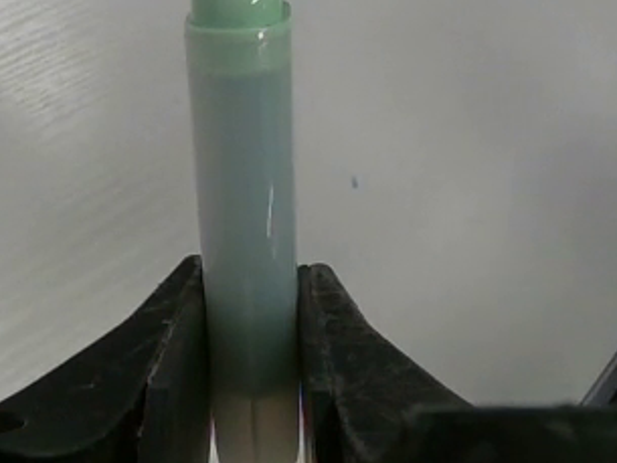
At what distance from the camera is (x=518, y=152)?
15.10 inches

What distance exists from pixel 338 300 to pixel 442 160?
0.245 m

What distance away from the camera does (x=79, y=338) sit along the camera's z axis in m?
0.249

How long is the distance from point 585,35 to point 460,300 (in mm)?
197

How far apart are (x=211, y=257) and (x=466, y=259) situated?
9.61 inches

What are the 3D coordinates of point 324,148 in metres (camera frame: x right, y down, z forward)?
(0.006, -0.034, 0.322)

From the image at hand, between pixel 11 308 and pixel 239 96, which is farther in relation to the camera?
pixel 11 308

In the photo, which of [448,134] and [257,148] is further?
[448,134]

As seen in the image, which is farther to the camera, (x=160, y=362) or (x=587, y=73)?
(x=587, y=73)

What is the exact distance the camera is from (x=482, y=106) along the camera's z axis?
0.380 m

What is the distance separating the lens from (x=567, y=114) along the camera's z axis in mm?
412

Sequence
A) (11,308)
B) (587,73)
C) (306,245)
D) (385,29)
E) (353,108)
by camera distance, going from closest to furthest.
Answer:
(11,308)
(306,245)
(353,108)
(385,29)
(587,73)

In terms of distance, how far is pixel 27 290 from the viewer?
0.244 meters

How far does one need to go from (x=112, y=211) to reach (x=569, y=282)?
8.71 inches

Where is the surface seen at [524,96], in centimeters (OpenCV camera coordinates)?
(10.9, -6.9, 39.9)

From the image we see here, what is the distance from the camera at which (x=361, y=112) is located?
337mm

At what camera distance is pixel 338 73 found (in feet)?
1.104

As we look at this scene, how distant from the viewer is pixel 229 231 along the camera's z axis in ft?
0.372

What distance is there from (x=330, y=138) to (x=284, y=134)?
0.706ft

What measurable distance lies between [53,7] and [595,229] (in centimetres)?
27.5

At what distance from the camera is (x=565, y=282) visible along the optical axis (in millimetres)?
375

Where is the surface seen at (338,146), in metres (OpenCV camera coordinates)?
(0.012, -0.035, 0.326)

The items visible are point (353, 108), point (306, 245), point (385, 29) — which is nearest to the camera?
point (306, 245)
